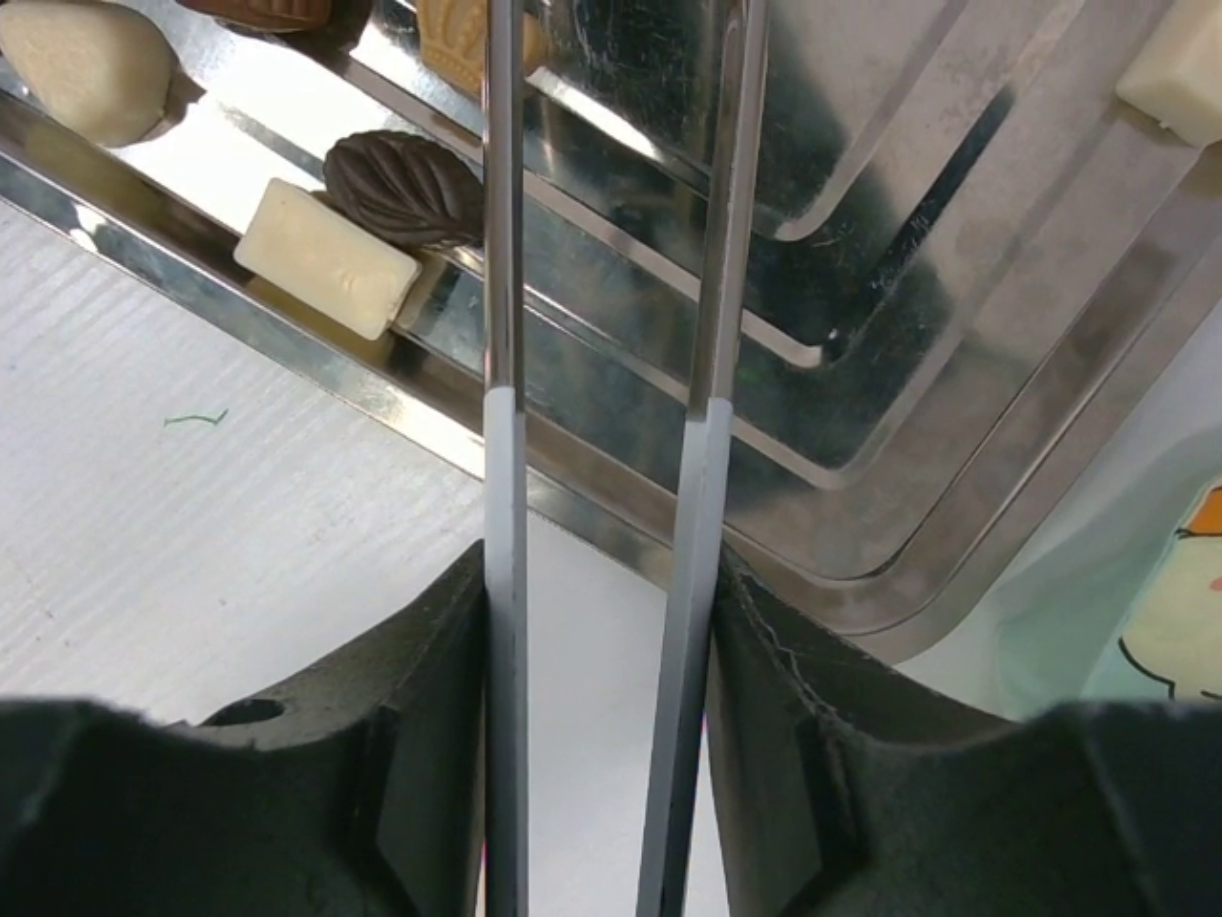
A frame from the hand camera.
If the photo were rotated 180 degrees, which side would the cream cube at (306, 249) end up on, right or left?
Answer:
right
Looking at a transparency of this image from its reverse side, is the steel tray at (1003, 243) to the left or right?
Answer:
left
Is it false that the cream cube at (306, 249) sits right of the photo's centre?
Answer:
yes
